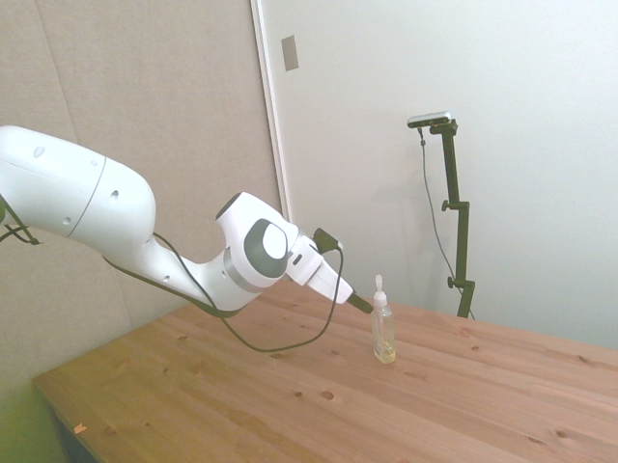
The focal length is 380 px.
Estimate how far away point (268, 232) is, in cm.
59.9
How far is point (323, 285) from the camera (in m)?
0.65
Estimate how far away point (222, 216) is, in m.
0.63
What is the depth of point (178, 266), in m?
0.59
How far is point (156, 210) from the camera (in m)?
0.49
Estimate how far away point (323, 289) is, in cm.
65.4
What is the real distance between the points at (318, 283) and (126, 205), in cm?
33.1
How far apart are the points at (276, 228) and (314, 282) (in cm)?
11.6
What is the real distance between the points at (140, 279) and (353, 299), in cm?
38.2
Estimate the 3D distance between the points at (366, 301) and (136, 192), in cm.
47.3
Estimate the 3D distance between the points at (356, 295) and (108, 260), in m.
0.43
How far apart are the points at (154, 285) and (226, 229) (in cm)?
13.8
